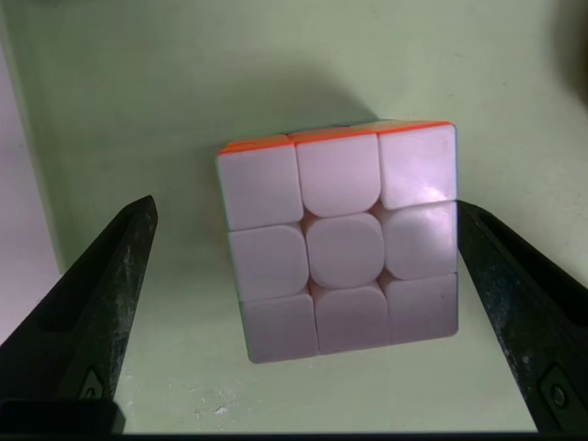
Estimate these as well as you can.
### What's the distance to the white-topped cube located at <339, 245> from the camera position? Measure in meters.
Roughly 0.096 meters

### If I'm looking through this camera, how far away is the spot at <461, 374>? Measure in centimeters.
Roughly 17.6 centimeters

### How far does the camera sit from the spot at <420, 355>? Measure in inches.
Roughly 6.8 inches

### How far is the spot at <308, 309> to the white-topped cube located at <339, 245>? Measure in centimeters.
Roughly 1.8 centimeters

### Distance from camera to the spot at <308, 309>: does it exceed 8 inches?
No

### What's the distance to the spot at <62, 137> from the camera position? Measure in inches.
Roughly 5.4 inches

